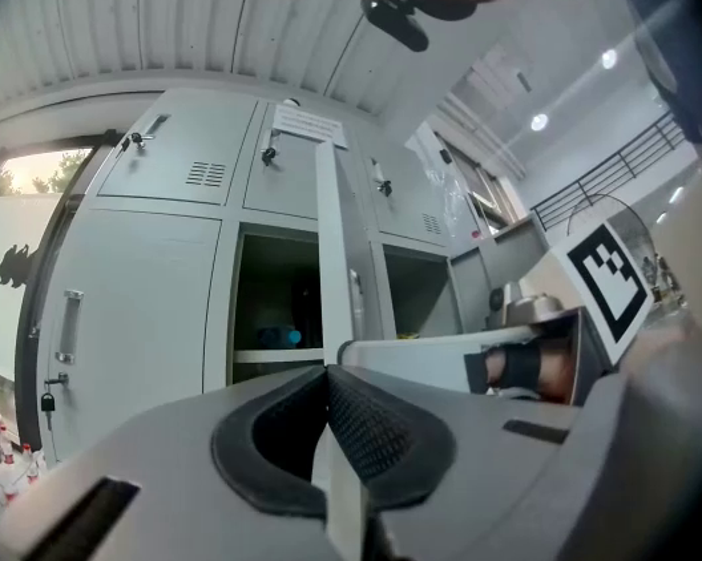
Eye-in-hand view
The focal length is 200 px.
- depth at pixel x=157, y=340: 18.9 centimetres.
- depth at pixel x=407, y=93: 112.6 centimetres.
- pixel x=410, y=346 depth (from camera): 10.3 centimetres.
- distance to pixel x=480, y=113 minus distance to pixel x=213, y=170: 286.2 centimetres.
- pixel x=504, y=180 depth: 464.2 centimetres.
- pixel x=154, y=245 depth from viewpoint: 21.8 centimetres.
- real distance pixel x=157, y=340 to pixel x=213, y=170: 31.5 centimetres.
